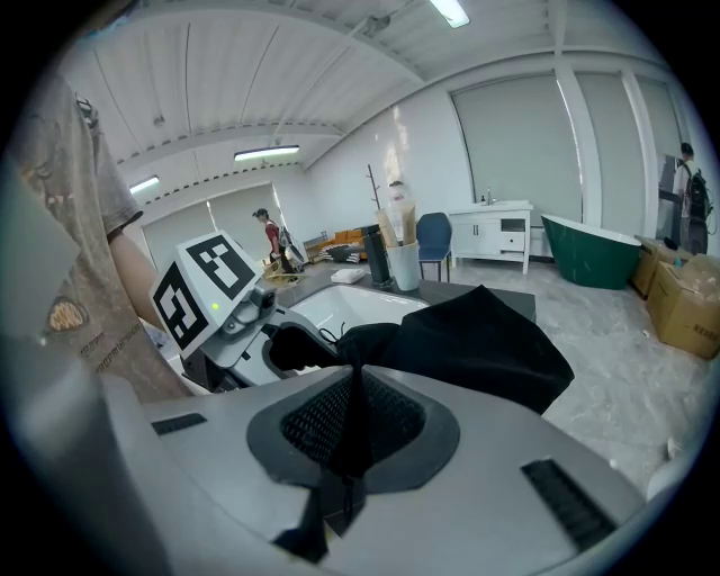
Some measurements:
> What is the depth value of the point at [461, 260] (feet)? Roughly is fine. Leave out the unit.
8
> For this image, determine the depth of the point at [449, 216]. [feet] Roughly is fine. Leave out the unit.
7
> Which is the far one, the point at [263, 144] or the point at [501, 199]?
point at [263, 144]
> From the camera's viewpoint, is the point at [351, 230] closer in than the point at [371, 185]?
No.
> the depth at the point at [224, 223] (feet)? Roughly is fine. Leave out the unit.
11
